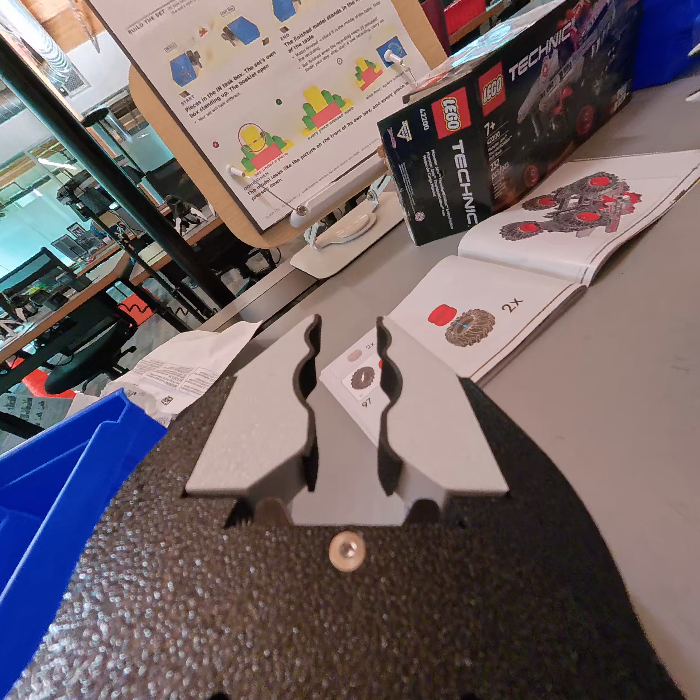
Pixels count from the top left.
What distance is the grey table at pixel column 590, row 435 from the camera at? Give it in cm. 16.0
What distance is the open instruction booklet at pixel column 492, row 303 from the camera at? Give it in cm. 24.4
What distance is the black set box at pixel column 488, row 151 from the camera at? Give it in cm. 28.8
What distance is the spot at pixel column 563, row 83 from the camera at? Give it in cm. 30.0
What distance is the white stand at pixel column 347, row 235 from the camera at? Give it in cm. 48.1
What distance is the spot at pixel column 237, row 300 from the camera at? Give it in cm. 54.0
